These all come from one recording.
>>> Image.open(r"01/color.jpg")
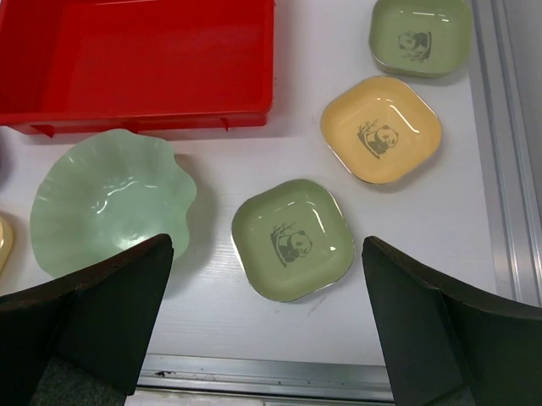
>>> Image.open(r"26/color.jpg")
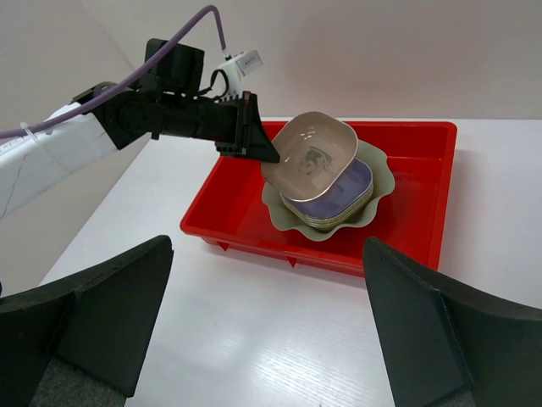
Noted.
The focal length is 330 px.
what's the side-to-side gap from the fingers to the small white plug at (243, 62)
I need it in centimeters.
4.7 to the left
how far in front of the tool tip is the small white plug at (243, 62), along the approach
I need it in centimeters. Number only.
37.3
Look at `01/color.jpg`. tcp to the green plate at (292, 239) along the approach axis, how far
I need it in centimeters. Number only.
17.2
